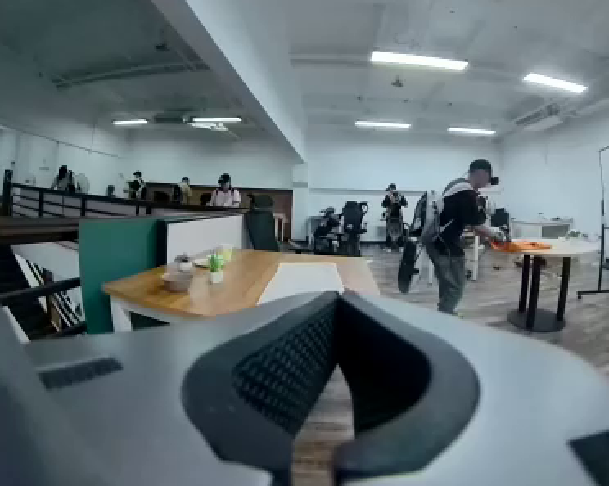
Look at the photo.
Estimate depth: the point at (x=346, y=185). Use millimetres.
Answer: around 5495 millimetres
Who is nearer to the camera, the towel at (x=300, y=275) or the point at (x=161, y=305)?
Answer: the point at (x=161, y=305)
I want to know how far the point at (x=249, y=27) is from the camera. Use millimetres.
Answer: around 1679 millimetres
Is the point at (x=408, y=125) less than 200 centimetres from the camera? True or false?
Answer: false
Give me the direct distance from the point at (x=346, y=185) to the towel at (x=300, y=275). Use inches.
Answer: around 181.5 inches
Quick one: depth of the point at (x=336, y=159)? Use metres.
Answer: around 5.417 metres
